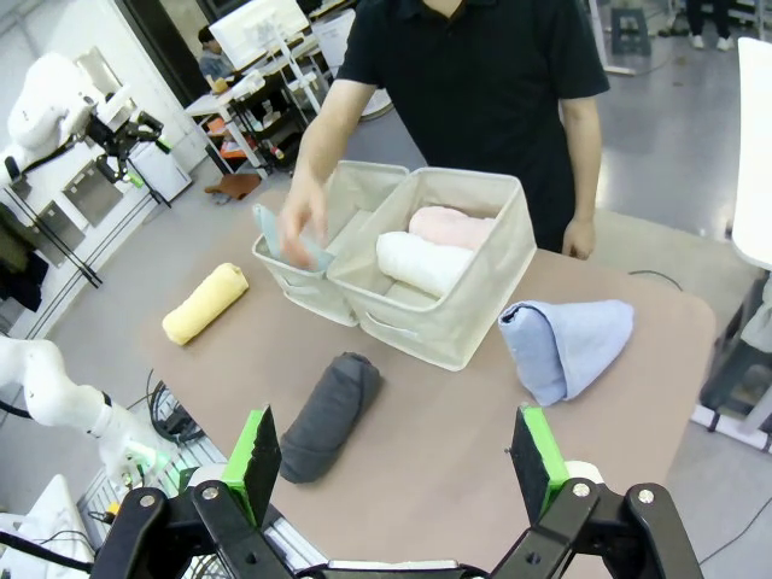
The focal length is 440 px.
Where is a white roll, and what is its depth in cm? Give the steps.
Position in the image: (430, 265)
Endpoints: (414, 286), (427, 241)
Size in pixels = sqrt((427 - 414)^2 + (286 - 241)^2) = 47 px
Actual size: about 7.5 cm
Distance from the camera = focal length * actual size / size in pixels = 440 * 7.5 / 47 = 70.2 cm
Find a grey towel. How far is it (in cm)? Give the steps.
Position in the image: (344, 392)
Endpoints: (288, 479), (366, 360)
Size in pixels = sqrt((366 - 288)^2 + (479 - 360)^2) = 142 px
Actual size: about 20.8 cm
Distance from the camera = focal length * actual size / size in pixels = 440 * 20.8 / 142 = 64.5 cm
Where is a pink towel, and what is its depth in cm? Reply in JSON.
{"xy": [443, 226], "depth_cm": 74.1}
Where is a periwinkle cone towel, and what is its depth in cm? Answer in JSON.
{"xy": [563, 344], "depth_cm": 47.2}
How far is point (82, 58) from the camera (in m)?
2.933
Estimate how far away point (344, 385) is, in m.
0.620
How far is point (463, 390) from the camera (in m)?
0.622
